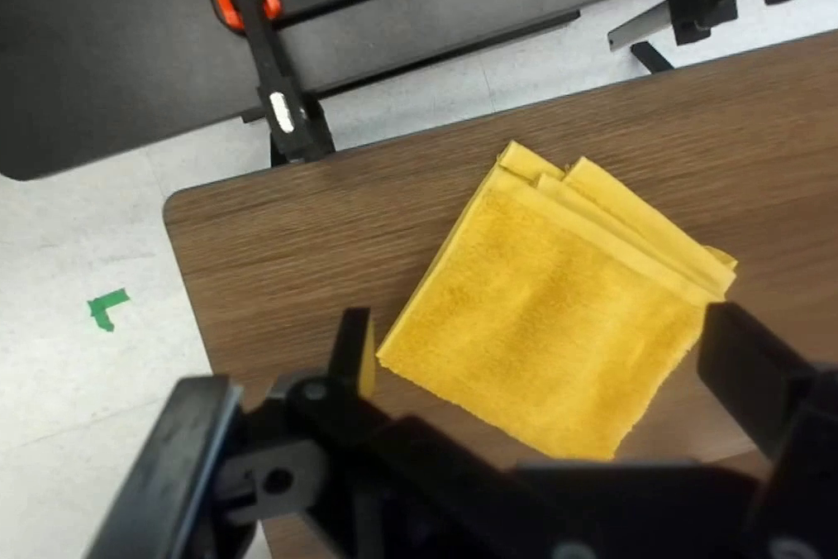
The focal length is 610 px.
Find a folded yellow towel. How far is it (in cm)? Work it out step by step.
Pixel: (545, 293)
Endpoints: (488, 421), (632, 192)
Size in the image = sqrt((632 - 488)**2 + (421 - 192)**2) = 271 px
Actual size ~ 18.8 cm
Distance from the camera = focal length * actual size / size in the image = 610 * 18.8 / 271 = 42.3 cm
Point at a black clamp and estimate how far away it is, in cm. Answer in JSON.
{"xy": [283, 112], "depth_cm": 29.2}
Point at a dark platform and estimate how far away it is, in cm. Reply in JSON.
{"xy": [98, 64], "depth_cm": 32.5}
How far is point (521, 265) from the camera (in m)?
0.416
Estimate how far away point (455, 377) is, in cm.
42.6
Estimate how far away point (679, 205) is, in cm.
43.1
